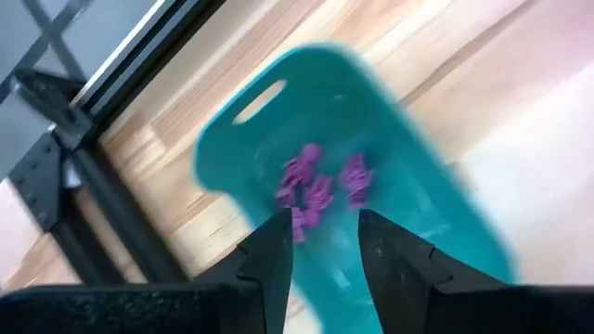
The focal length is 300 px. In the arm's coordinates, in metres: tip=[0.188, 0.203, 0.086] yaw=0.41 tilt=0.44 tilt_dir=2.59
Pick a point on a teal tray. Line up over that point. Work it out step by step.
Teal tray: at (407, 176)
Spot straight below the gripper: (350, 200)
Gap right in the picture ≈ 0.034 m
Gap up in the picture ≈ 0.015 m
Picture right, in the arm's axes = (cos(yaw), sin(yaw)) = (cos(0.41), sin(0.41)) = (0.917, 0.399)
Picture up, in the arm's axes = (-sin(yaw), cos(yaw)) = (-0.399, 0.917)
Move = gap right × picture right + gap up × picture up = 0.034 × (0.917, 0.399) + 0.015 × (-0.399, 0.917) = (0.025, 0.027) m
New position = tip + move = (0.188, 0.203) + (0.025, 0.027) = (0.213, 0.230) m
Distance to move = √(0.025² + 0.027²) = 0.037 m
Lined up before the move (within 0.02 m)? 0.037 ≥ 0.02, so no
